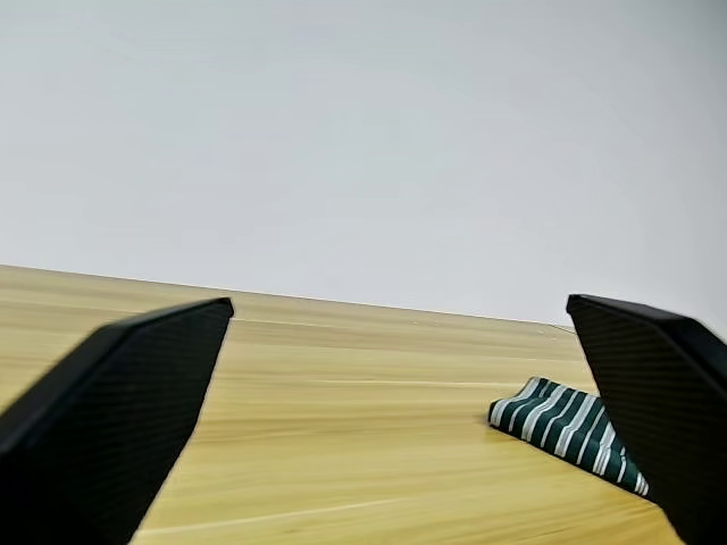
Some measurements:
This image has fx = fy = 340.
Looking at this photo, would you say point x=19, y=189 is nearer to the camera than point x=660, y=434? Reply YES or NO.
Answer: NO
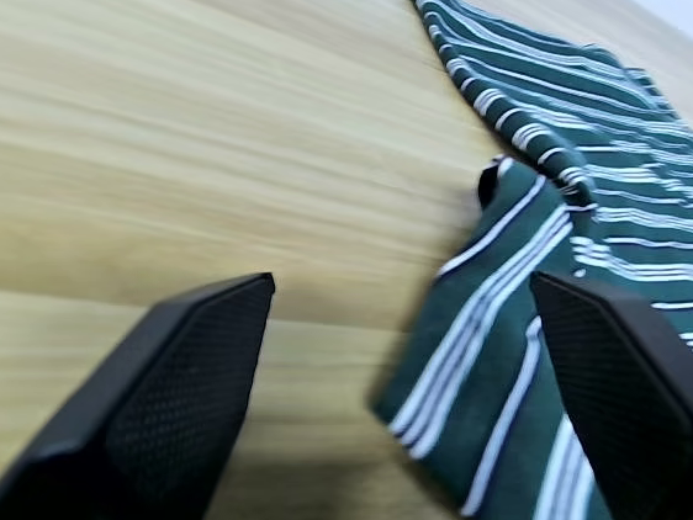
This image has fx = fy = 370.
Looking at this photo, would you say point x=353, y=281 is nearer to the camera than point x=672, y=329? Reply YES or NO.
Answer: NO
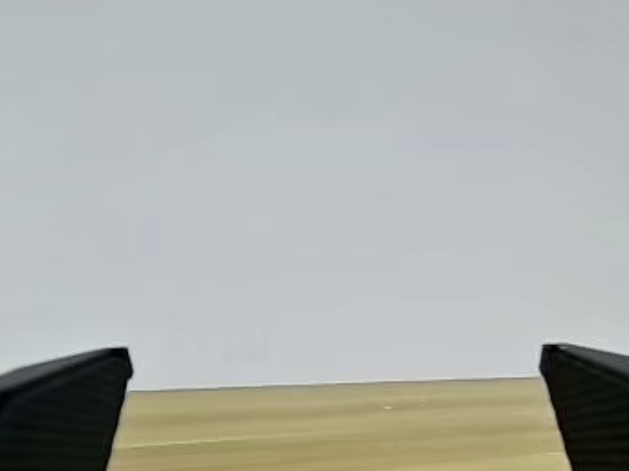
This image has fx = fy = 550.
Looking at this photo, would you say point x=279, y=264 is nearer to the camera than point x=525, y=129? Reply YES or NO.
Answer: YES
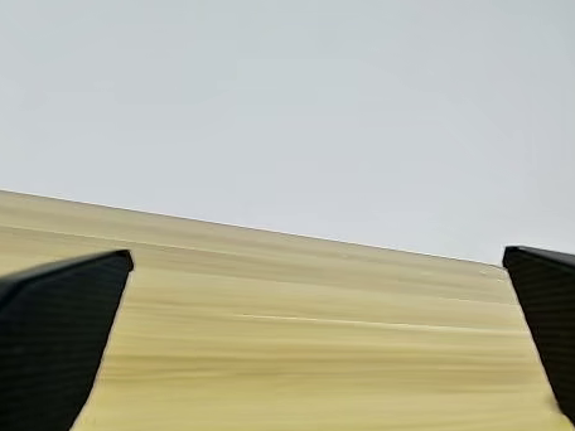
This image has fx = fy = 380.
Looking at this photo, would you say point x=117, y=28 is nearer to the camera than point x=426, y=80? Reply YES or NO.
Answer: YES
